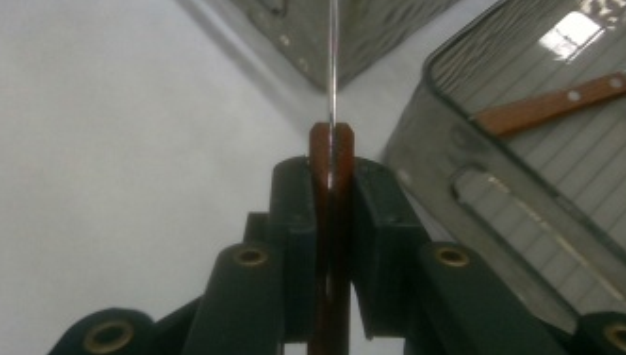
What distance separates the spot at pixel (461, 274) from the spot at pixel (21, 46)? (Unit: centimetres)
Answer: 25.6 centimetres
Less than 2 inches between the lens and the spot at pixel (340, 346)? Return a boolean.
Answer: false
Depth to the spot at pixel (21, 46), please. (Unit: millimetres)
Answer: 217 millimetres
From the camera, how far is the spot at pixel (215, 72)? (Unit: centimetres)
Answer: 22.1 centimetres
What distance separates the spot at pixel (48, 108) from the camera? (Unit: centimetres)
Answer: 20.6 centimetres
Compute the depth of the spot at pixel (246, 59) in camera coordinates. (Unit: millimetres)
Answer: 225 millimetres
